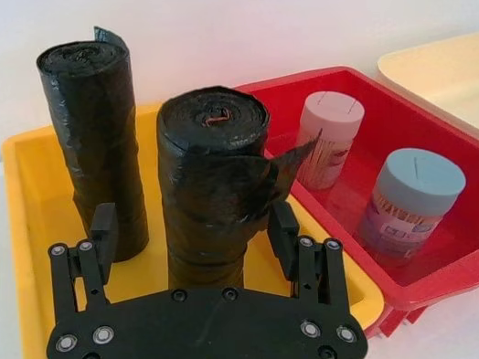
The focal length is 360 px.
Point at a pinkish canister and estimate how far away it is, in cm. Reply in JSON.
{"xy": [331, 138], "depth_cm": 30.6}
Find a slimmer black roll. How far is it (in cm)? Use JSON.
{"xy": [92, 142], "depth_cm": 20.2}
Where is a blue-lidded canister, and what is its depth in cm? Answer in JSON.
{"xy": [412, 195], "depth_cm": 23.5}
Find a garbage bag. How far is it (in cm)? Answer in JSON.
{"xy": [214, 174], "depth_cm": 14.0}
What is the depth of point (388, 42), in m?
0.505
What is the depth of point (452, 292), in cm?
19.5
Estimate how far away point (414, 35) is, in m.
0.515
